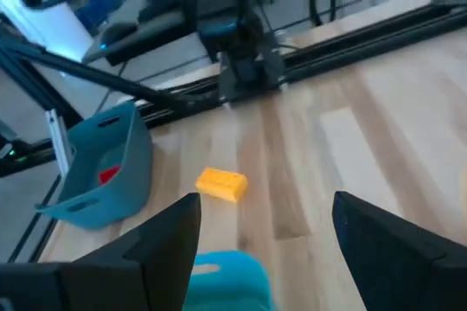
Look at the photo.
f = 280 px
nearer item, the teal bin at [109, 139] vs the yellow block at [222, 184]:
the yellow block
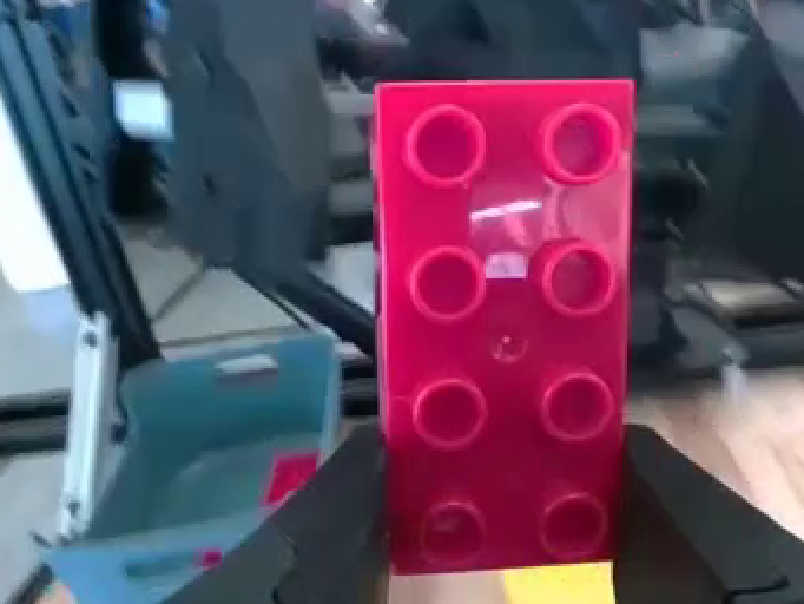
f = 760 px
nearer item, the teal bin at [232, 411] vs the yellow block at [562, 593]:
the yellow block
